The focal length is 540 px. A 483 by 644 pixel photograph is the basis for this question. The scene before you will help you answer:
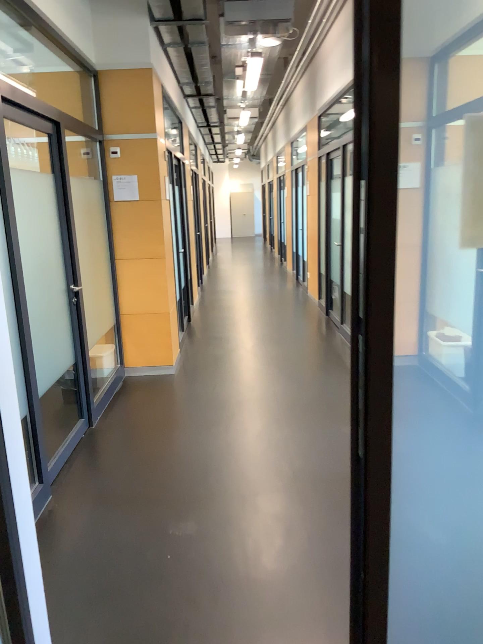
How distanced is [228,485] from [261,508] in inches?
11.5

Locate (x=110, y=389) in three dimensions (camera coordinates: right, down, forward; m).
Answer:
(-1.11, 0.64, 4.57)

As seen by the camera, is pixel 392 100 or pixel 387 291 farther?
pixel 387 291

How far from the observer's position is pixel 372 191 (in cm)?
119

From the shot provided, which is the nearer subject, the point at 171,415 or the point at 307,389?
the point at 171,415

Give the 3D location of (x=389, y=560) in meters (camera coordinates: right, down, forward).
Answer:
(0.39, 0.64, 1.40)

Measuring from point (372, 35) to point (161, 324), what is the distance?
12.9 ft

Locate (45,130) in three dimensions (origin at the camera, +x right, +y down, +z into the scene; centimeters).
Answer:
(-109, -103, 299)

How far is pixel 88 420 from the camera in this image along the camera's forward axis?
3732 mm

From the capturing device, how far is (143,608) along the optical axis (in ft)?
6.80

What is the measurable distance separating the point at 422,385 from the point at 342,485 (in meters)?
1.78

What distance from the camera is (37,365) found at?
158 inches

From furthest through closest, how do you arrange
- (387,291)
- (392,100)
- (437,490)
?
1. (437,490)
2. (387,291)
3. (392,100)

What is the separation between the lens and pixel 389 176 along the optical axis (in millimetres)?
1177

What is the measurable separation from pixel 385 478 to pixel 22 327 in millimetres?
1877

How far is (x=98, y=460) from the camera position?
331 centimetres

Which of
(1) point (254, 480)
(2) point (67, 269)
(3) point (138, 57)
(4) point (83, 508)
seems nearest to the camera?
(4) point (83, 508)

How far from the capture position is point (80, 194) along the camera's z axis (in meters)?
4.75

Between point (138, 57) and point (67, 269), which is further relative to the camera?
point (138, 57)

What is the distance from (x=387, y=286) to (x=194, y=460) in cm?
232

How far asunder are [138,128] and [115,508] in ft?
10.1

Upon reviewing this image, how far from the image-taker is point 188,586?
218 centimetres

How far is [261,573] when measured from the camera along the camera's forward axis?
2.24 m
